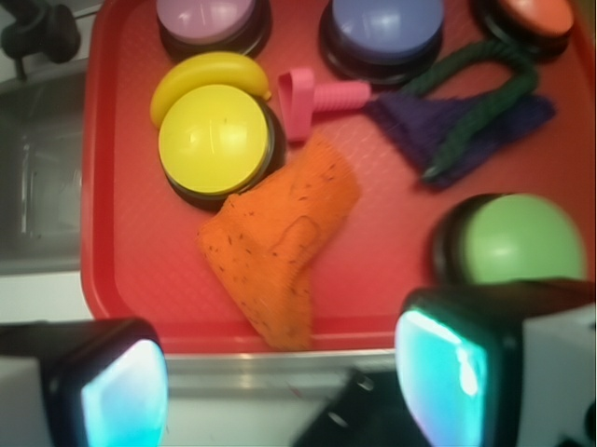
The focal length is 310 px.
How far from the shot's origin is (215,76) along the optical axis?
0.200 metres

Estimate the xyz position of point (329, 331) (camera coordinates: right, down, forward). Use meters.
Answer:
(0.029, 0.065, 0.192)

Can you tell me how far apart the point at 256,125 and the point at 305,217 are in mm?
70

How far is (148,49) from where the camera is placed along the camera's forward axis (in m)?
0.239

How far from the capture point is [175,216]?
222 mm

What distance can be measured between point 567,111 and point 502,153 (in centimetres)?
6.7

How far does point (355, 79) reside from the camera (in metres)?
0.209

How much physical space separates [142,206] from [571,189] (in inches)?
12.23

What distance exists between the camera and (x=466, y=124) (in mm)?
189

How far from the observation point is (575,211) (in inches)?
7.79

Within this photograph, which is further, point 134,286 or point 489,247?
point 134,286

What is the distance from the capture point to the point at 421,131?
0.656ft

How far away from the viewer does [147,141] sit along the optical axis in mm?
231

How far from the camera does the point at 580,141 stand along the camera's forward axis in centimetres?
20.2

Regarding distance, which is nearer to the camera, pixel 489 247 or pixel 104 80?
pixel 489 247

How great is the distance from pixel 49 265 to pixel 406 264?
267 millimetres

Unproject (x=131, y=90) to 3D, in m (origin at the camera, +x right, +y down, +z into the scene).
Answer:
(-0.120, -0.109, 0.236)

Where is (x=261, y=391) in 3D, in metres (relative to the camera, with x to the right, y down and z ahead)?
(-0.014, 0.107, 0.198)

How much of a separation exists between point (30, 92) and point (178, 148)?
17.6 centimetres

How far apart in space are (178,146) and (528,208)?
213mm
